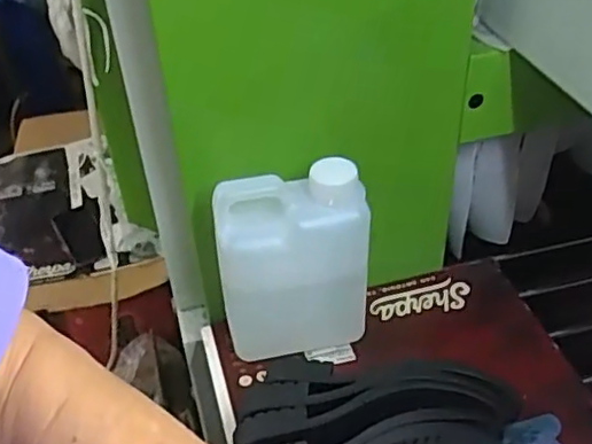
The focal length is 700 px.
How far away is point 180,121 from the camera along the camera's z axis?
32.00 inches

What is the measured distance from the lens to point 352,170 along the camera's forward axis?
0.59 metres

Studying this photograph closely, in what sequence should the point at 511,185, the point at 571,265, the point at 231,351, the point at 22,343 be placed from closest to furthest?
the point at 22,343
the point at 231,351
the point at 511,185
the point at 571,265

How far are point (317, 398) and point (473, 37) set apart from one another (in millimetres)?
350

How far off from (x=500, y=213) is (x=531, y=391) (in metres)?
0.22

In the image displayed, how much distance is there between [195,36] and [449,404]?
444mm

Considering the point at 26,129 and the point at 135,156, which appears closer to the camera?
the point at 135,156

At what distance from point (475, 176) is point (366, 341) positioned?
0.697 feet

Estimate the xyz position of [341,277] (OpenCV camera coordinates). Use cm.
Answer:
(3.9, 4.8, 60.0)

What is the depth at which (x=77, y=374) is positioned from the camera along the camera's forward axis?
322 millimetres

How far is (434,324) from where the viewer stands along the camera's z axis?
28.62 inches

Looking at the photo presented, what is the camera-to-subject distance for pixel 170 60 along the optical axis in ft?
2.51

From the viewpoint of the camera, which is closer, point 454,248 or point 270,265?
point 270,265

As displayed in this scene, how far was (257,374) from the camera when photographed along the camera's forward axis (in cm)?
66.8

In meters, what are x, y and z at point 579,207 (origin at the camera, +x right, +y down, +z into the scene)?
(0.354, -0.018, 0.879)

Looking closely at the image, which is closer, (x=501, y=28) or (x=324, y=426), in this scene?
(x=324, y=426)

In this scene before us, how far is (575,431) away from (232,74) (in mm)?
479

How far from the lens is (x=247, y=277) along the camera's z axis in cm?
60.8

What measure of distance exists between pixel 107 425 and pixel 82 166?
4.798ft

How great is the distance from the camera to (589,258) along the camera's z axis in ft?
2.90

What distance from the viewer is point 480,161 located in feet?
2.43

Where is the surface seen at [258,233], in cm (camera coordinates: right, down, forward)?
(-3.1, 1.0, 58.7)

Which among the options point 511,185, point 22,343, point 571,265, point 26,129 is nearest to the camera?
point 22,343
